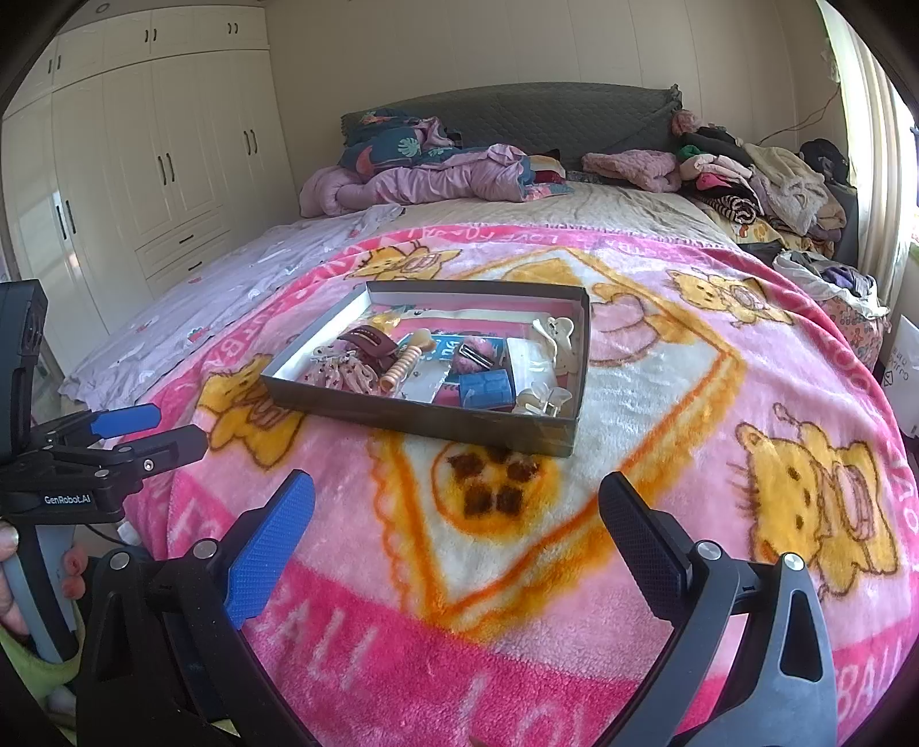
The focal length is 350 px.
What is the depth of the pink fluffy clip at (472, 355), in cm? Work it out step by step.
Physical size ≈ 3.9 cm
Endpoints: (453, 355), (495, 355)
Apparent size = 495 − 453 = 42 px
Depth = focal length × physical size ÷ apparent size = 350 × 3.9 ÷ 42 = 32.5 cm
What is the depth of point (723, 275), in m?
0.48
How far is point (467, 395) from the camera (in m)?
0.28
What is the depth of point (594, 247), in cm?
62.2
